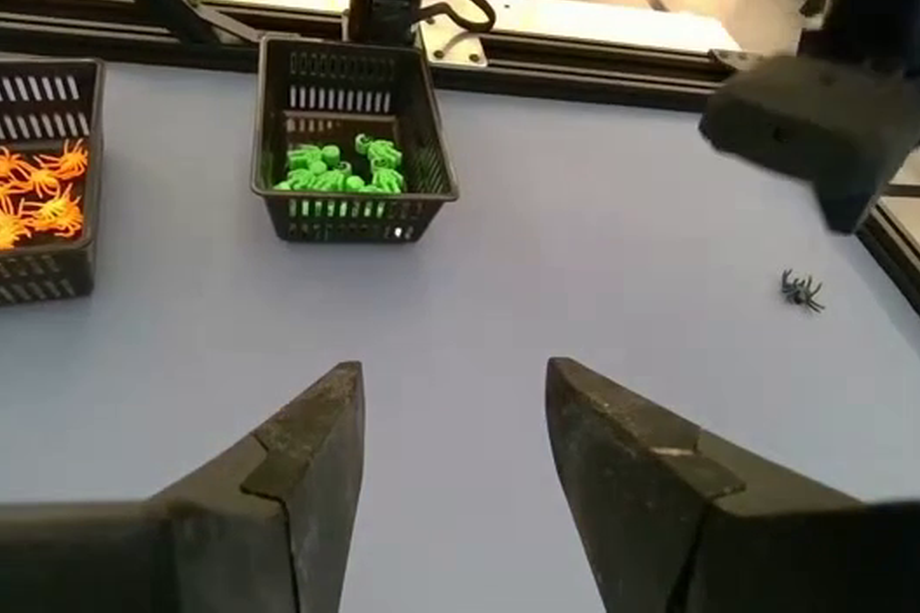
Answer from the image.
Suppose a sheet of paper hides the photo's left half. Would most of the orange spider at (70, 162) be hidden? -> yes
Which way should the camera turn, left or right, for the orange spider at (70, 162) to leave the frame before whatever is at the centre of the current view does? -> right
